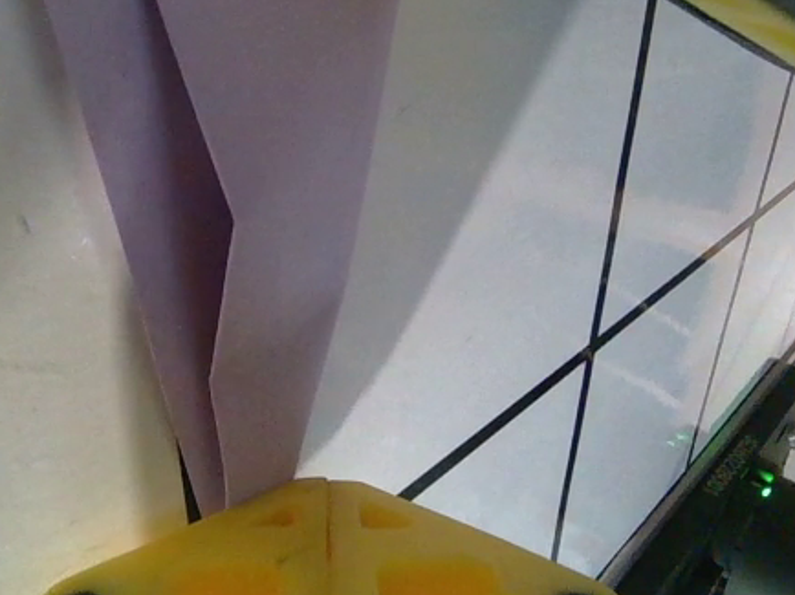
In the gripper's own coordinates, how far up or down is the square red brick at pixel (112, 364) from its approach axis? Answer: Not visible
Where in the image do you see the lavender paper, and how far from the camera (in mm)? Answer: (261, 173), 74 mm
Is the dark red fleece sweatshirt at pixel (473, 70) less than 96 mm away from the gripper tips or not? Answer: Not in frame
